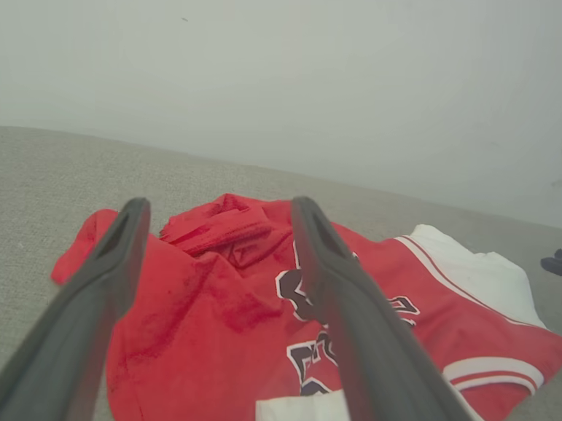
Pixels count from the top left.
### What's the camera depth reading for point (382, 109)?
70.0 centimeters

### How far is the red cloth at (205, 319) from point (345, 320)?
18.4 centimeters

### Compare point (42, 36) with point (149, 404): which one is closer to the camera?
point (149, 404)

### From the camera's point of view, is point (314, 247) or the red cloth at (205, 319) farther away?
the red cloth at (205, 319)

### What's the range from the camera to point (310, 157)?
73.2 centimeters

